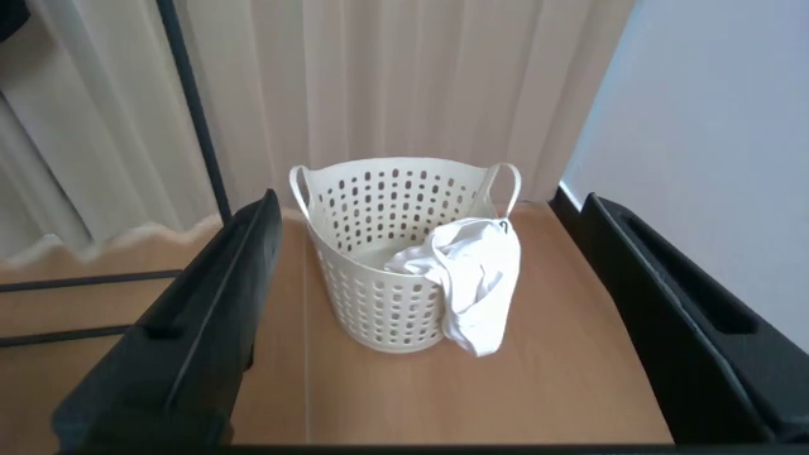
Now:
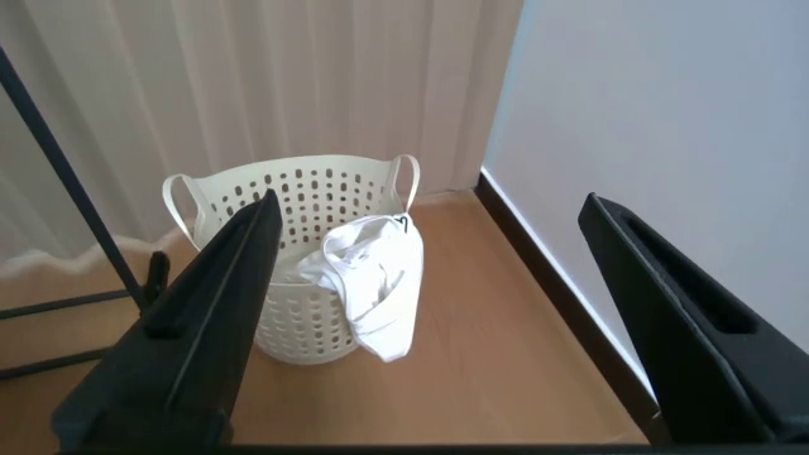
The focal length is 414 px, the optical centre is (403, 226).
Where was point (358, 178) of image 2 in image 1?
[451, 182]
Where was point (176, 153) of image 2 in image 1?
[282, 146]
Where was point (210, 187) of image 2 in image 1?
[320, 179]
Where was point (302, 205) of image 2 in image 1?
[394, 203]
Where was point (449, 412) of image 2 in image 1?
[524, 415]
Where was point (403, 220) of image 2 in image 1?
[503, 225]
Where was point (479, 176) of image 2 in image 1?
[557, 190]
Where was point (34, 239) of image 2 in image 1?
[154, 213]
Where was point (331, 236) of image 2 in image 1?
[435, 234]
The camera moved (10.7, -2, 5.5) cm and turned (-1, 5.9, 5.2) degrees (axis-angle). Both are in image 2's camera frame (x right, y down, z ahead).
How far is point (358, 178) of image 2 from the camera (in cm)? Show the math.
In image 1: (451, 182)
Lens distortion: small
Without the rotation = (451, 182) rotated by (1, -5.9, -5.2) degrees = (404, 173)
Disparity in x = 404 - 358 = 46 px
Pixels from centre = 404 - 403 = 1 px
Depth = (focal length × move right - pixels from centre × move ahead) / disparity = (414 × 10.7 - 1 × 5.5) / 46 = (4429.8 - 5.5) / 46 = 4424.3 / 46 = 96.2 cm
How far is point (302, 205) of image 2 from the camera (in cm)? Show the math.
In image 1: (394, 203)
Lens distortion: small
Without the rotation = (394, 203) rotated by (1, -5.9, -5.2) degrees = (349, 198)
Disparity in x = 349 - 302 = 47 px
Pixels from centre = 349 - 403 = -54 px
Depth = (focal length × move right - pixels from centre × move ahead) / disparity = (414 × 10.7 - (-54) × 5.5) / 47 = (4429.8 - (-297)) / 47 = 4726.8 / 47 = 100.6 cm
